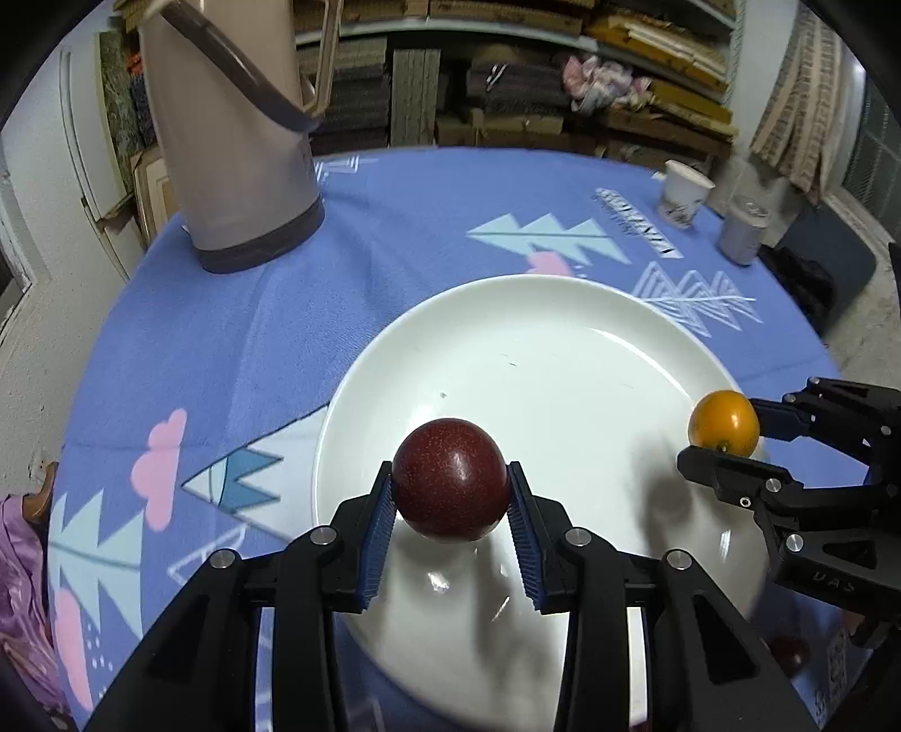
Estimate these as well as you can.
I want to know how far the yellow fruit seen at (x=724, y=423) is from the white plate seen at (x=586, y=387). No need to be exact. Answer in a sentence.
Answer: My estimate is 98 mm.
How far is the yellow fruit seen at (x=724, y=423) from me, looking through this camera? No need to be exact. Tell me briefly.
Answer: Approximately 113 mm.
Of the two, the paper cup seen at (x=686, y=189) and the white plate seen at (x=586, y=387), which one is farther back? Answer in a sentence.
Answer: I'd go with the paper cup.
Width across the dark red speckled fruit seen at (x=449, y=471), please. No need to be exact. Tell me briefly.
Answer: Looks like 35 mm.
